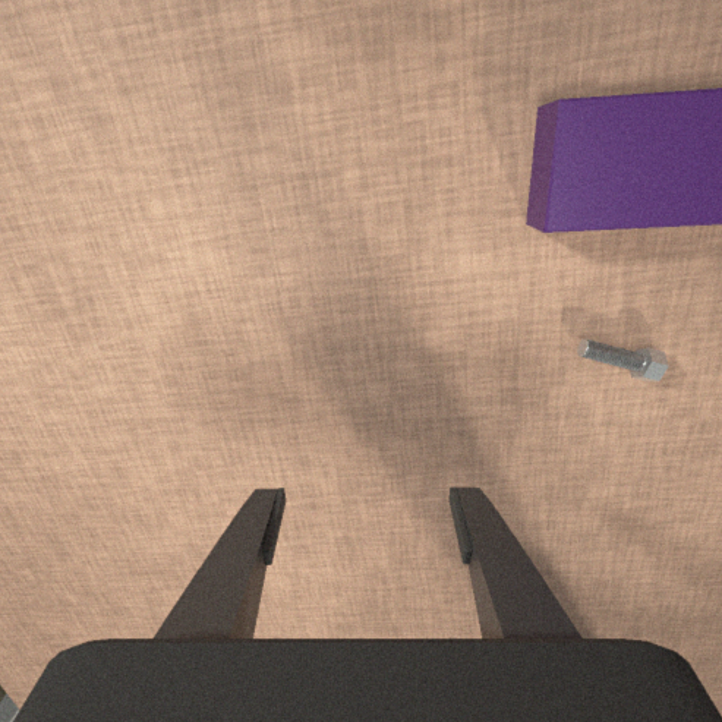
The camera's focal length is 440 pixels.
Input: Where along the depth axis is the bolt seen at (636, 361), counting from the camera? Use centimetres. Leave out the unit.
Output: 18.1
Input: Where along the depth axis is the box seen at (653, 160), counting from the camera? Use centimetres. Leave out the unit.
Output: 13.8
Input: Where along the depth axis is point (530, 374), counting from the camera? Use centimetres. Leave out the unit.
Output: 19.6
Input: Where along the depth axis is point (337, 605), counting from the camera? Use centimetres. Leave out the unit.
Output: 26.9
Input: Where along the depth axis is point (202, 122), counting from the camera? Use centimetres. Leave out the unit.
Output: 16.3
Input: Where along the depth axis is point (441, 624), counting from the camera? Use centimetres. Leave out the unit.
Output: 27.0
